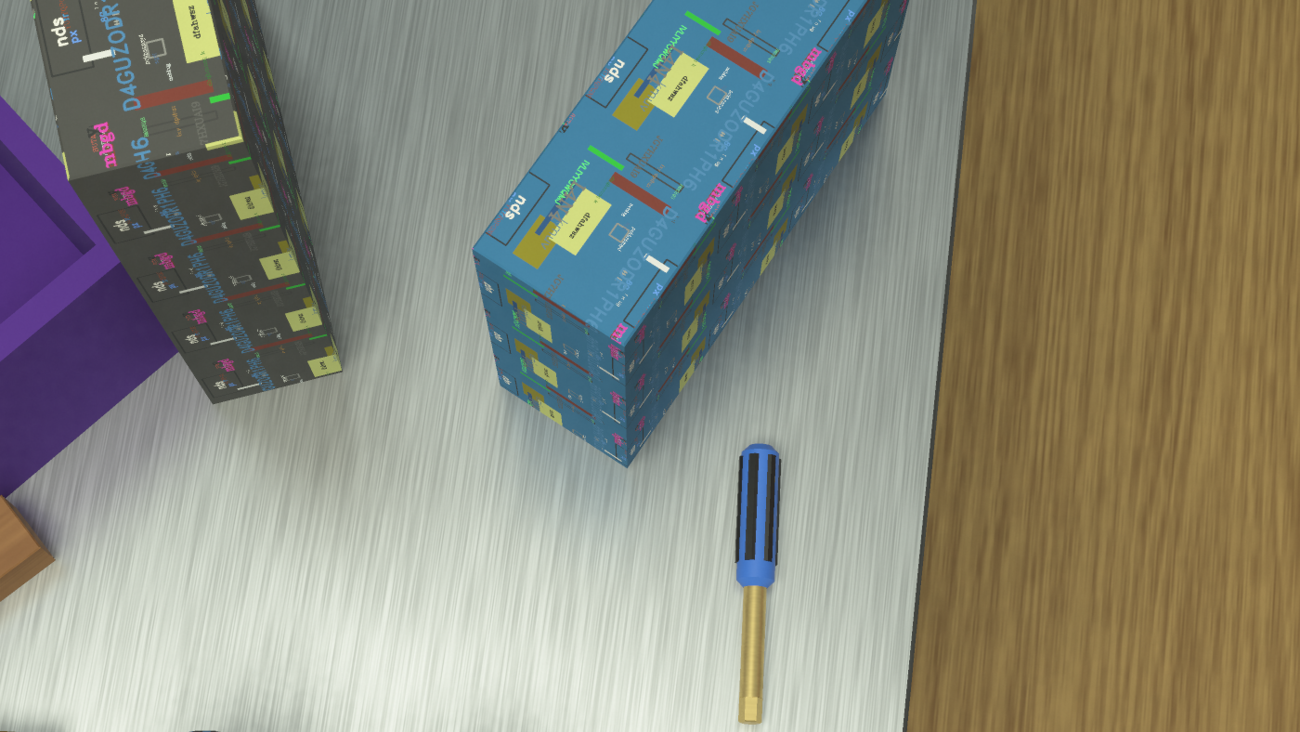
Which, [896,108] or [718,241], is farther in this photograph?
[896,108]

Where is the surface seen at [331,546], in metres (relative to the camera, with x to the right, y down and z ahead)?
(-0.132, 0.075, 1.006)

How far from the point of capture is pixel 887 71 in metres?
1.03

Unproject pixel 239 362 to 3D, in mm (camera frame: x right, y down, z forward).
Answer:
(-165, -1, 978)

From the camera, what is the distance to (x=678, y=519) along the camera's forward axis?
1.01 m

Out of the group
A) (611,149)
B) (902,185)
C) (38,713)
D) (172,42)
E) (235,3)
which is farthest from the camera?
(902,185)

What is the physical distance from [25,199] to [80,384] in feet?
0.37

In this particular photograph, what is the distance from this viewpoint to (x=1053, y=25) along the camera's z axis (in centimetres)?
201.5

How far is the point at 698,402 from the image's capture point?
1.02 metres

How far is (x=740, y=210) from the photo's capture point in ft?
2.94

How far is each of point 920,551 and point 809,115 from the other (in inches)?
7.96

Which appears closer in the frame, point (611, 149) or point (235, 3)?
point (611, 149)

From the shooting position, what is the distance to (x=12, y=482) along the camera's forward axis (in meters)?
1.00

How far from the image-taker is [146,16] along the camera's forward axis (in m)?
0.78

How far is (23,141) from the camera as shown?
0.93m

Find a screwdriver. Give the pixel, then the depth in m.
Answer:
[756, 566], 0.987 m

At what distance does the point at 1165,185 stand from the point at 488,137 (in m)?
1.04

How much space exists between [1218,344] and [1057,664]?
0.961 ft
